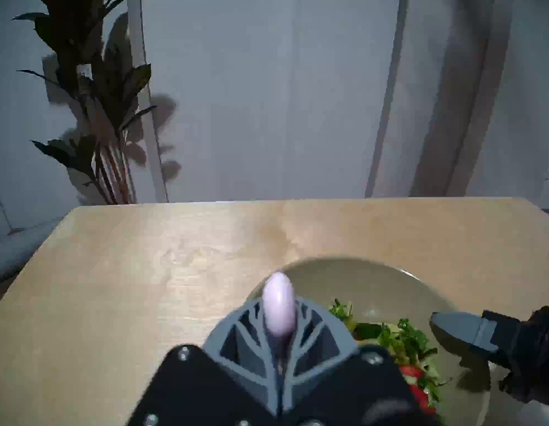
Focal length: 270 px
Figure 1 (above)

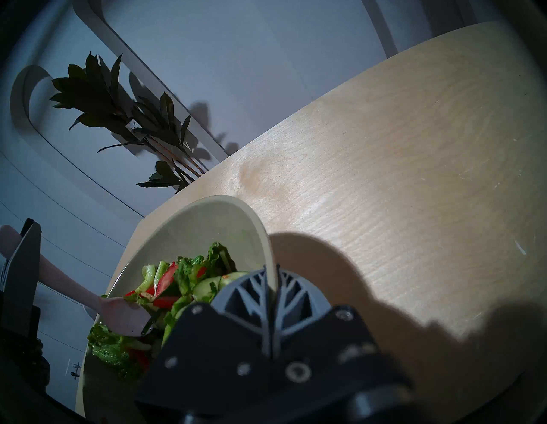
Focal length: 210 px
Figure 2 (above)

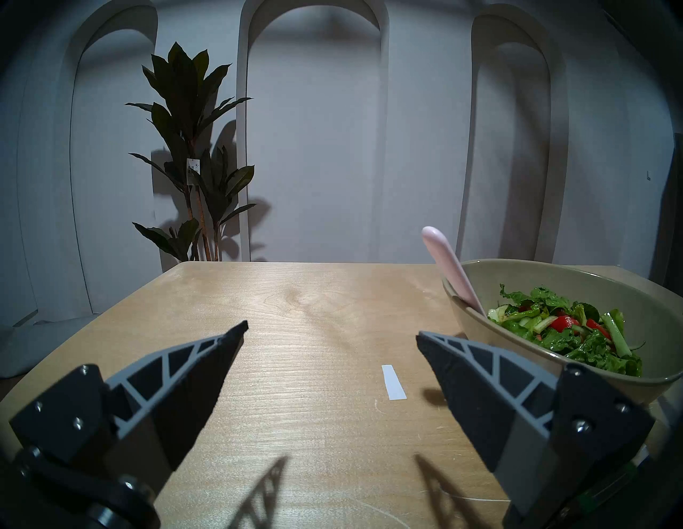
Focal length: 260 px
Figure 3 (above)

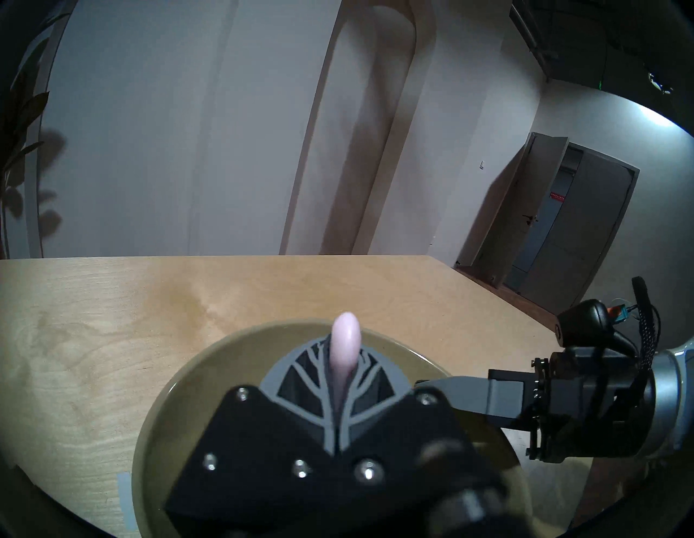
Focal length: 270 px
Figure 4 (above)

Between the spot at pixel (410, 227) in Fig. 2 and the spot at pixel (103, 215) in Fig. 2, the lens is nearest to the spot at pixel (410, 227) in Fig. 2.
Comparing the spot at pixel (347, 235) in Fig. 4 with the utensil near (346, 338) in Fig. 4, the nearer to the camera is the utensil near (346, 338) in Fig. 4.
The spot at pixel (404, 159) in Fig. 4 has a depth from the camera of 7.1 ft.
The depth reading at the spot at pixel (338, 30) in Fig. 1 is 4.6 ft.
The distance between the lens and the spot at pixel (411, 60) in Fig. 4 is 6.3 ft.
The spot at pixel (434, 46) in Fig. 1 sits 5.3 ft from the camera.
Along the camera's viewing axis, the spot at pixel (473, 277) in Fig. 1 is 1.3 ft out.
